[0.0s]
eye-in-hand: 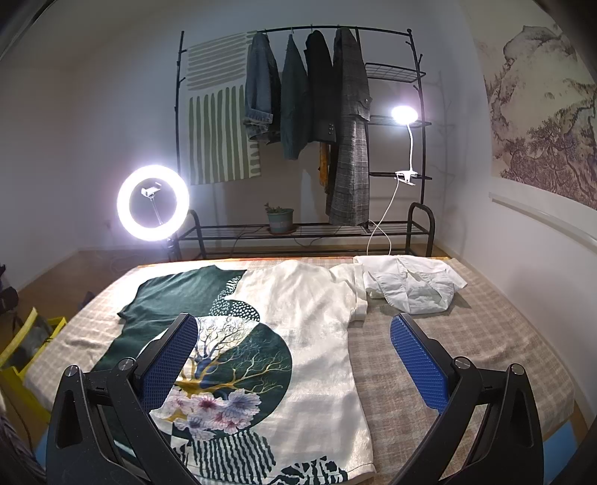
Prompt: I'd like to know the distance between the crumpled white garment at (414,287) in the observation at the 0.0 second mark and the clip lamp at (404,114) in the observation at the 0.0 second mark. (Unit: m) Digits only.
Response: 0.715

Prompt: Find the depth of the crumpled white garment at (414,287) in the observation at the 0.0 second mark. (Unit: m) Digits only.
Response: 0.450

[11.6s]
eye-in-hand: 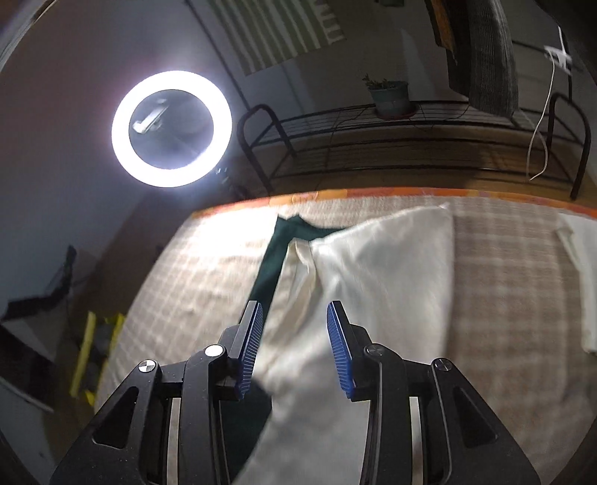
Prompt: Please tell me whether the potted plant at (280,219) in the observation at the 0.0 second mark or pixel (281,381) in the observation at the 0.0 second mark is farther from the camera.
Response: potted plant at (280,219) in the observation at the 0.0 second mark

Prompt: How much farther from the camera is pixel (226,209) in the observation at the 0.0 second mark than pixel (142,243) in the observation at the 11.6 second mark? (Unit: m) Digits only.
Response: 0.310

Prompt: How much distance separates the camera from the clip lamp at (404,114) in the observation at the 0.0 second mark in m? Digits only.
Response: 0.735

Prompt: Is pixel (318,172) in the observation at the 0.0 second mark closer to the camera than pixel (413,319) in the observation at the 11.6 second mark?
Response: no

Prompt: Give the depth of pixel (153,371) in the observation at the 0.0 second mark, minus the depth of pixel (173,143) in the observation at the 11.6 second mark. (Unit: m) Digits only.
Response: -0.318

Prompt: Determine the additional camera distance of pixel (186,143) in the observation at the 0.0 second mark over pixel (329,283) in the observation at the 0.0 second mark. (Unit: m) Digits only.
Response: 0.544

